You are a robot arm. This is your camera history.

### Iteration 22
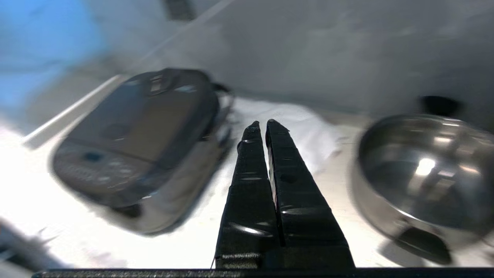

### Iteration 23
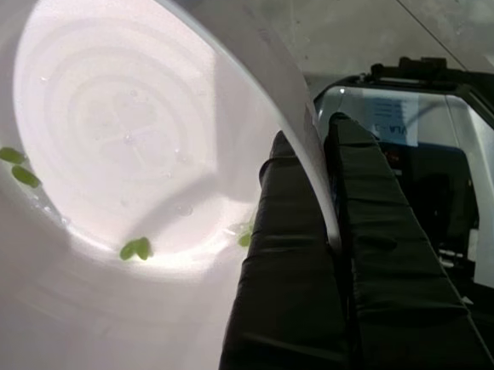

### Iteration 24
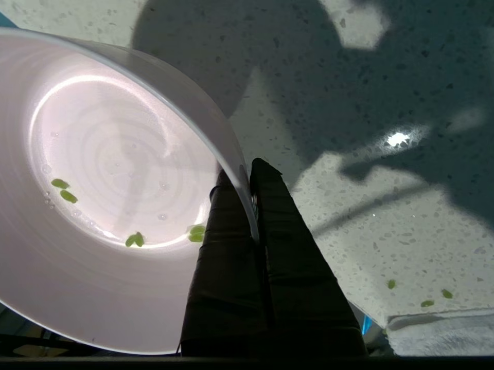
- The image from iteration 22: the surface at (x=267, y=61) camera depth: 66.2cm
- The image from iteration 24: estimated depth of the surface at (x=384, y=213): 20.0cm
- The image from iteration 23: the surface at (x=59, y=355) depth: 17.0cm
